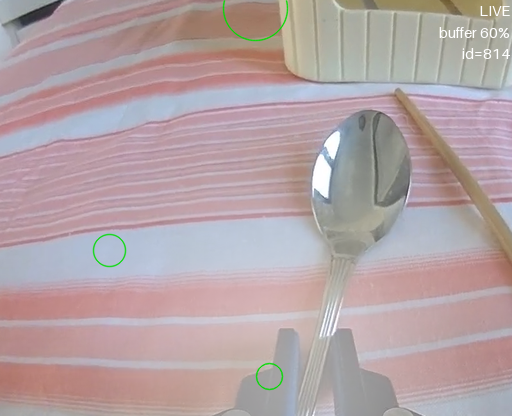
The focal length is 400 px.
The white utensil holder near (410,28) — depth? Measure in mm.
196
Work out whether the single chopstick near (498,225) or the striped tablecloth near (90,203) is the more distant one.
striped tablecloth
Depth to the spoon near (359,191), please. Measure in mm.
151
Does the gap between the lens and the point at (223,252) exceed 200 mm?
Nope.
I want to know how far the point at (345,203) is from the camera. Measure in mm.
151
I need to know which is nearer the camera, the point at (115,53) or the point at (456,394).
point at (456,394)
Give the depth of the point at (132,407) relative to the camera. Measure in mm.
115
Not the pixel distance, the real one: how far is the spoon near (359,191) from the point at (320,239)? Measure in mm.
24
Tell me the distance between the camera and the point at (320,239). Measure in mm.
151
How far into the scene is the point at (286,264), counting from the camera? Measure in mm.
146
